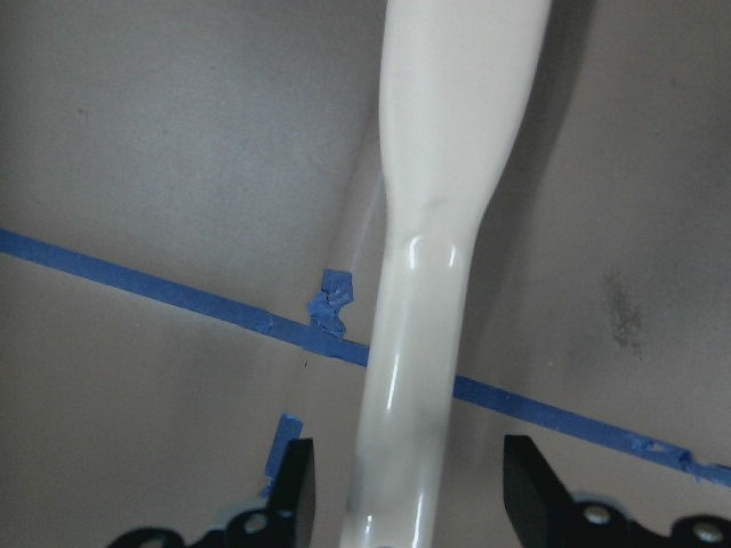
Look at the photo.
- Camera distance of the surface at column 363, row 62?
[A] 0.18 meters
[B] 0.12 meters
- [A]
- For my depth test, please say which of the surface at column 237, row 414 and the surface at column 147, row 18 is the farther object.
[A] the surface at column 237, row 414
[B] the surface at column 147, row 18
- [A]
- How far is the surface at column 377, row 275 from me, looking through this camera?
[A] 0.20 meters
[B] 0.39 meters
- [A]
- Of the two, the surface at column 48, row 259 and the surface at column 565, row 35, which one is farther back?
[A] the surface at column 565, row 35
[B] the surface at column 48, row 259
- [B]
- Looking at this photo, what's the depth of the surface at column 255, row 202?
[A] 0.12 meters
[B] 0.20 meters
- [B]
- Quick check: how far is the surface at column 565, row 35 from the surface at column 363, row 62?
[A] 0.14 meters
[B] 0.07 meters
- [B]
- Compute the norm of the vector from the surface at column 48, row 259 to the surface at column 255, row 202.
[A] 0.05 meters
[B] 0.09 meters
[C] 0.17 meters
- [B]
